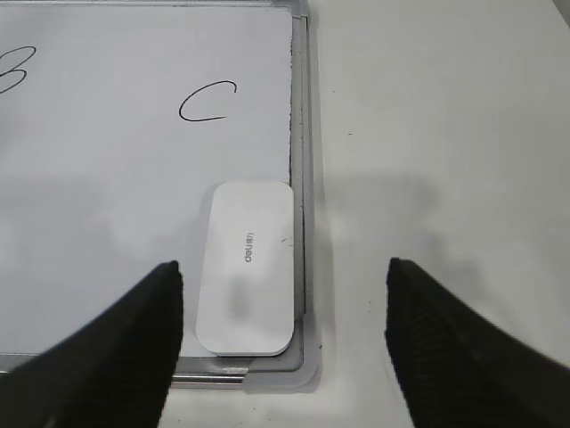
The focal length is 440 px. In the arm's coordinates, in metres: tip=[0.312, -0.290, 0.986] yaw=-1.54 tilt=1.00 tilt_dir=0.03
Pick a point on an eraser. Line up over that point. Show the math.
Eraser: pixel (247, 266)
Going straight down, the gripper lands at: (276, 400)
Error right in the image: about -0.020 m
Error up in the image: about 0.076 m
Image right, in the arm's axes = (cos(yaw), sin(yaw)) = (cos(-1.54), sin(-1.54)) = (0.031, -1.000)
Image up, in the arm's axes = (-sin(yaw), cos(yaw)) = (1.000, 0.031)
Move = error right * image right + error up * image up = -0.020 * (0.031, -1.000) + 0.076 * (1.000, 0.031) = (0.075, 0.022) m
New position = tip + move = (0.312, -0.290) + (0.075, 0.022) = (0.387, -0.268) m
Distance to move = sqrt(0.075^2 + 0.022^2) = 0.078 m
Already lined up (within 0.02 m)? 0.078 >= 0.02, so no
